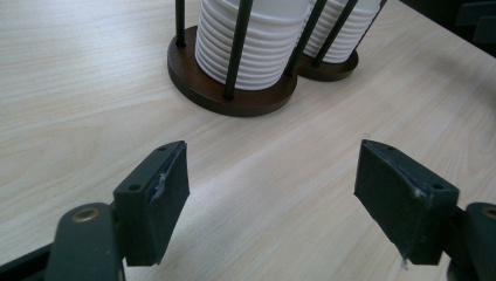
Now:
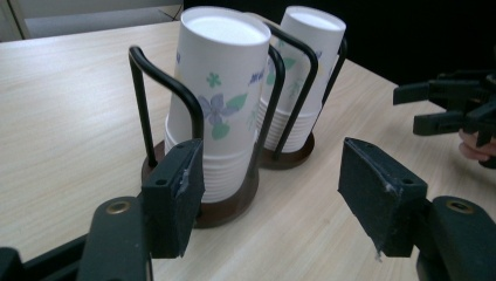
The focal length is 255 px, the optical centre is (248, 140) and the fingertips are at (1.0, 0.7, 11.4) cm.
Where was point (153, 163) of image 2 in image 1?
[182, 44]
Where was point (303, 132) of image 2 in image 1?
[353, 37]
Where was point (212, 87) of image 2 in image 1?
out of view
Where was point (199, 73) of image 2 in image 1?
out of view
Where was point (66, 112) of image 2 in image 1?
out of view
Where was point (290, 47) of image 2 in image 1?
out of view
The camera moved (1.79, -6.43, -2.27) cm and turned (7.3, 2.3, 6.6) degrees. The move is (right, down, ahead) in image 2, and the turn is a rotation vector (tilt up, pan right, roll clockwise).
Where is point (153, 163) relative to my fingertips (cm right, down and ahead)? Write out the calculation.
In image 1: (182, 44)
Lens distortion: small
With the camera's turn undone = (182, 44) rotated by (-7.3, -2.3, -6.6) degrees = (165, 87)
Shift in y = 87 - 163 = -76 px
Pixels from centre = 87 - 140 = -53 px
Depth = (focal length * move down - pixels from centre * move ahead) / shift = (255 * (-6.43) - (-53) * (-2.27)) / (-76) = (-1639.65 - 120.31) / (-76) = -1759.96 / (-76) = 23.2 cm
Right of the camera = (x - centre x) * depth / focal length = (153 - 248) * 23.2 / 255 = -8.6 cm
Down from the camera = (y - centre y) * depth / focal length = (163 - 140) * 23.2 / 255 = 2.1 cm
From the fingertips = (right, down, depth) - fingertips = (-8.6, 2.1, 23.2) - (1.0, 0.7, 11.4) = (-9.6, 1.4, 11.8) cm
Between the fingers? no
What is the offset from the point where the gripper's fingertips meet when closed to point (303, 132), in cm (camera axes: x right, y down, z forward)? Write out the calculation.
In image 1: (353, 37)
Lens distortion: small
With the camera's turn undone = (353, 37) rotated by (-7.3, -2.3, -6.6) degrees = (327, 64)
Shift in y = 64 - 132 = -68 px
Pixels from centre = 64 - 140 = -76 px
Depth = (focal length * move down - pixels from centre * move ahead) / shift = (255 * (-6.43) - (-76) * (-2.27)) / (-68) = (-1639.65 - 172.52) / (-68) = -1812.17 / (-68) = 26.6 cm
Right of the camera = (x - centre x) * depth / focal length = (303 - 248) * 26.6 / 255 = 5.7 cm
Down from the camera = (y - centre y) * depth / focal length = (132 - 140) * 26.6 / 255 = -0.8 cm
From the fingertips = (right, down, depth) - fingertips = (5.7, -0.8, 26.6) - (1.0, 0.7, 11.4) = (4.7, -1.5, 15.2) cm
Between the fingers? no
